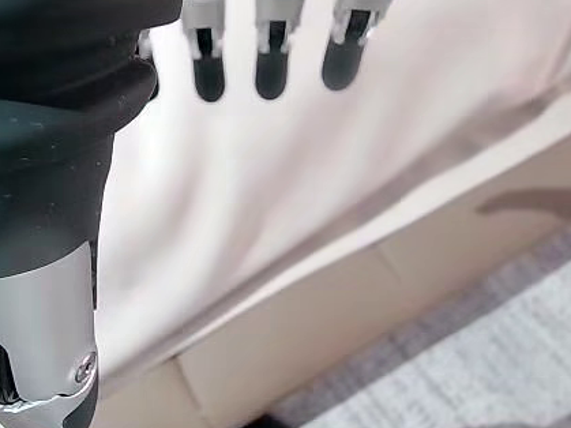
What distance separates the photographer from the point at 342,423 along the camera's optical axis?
50.2cm

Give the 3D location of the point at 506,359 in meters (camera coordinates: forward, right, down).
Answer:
(0.537, 0.239, 0.160)

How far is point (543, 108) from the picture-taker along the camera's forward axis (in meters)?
0.42

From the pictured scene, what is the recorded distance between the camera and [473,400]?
518mm

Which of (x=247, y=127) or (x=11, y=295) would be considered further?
(x=247, y=127)

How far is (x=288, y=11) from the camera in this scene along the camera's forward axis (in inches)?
5.52

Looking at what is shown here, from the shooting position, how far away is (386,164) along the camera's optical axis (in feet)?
1.17

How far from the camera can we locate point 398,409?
511mm

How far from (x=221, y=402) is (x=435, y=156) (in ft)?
0.89

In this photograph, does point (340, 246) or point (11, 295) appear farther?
point (340, 246)

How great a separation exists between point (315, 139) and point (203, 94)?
0.15 metres

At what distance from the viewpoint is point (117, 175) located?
24.7 centimetres

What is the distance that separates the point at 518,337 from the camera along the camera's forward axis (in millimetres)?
549

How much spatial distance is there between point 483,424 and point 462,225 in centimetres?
23.1

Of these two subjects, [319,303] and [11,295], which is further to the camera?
[319,303]

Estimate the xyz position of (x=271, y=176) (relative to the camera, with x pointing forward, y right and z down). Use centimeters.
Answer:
(30.4, -1.0, -2.6)

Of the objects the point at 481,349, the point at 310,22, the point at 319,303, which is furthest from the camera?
the point at 481,349

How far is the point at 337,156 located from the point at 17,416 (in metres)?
0.28

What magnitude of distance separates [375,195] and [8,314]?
1.079 ft

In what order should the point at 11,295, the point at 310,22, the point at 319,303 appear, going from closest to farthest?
the point at 11,295, the point at 310,22, the point at 319,303

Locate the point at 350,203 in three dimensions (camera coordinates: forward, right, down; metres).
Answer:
(0.358, 0.050, -0.008)

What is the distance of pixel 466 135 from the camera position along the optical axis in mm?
390

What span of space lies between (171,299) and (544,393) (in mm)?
434
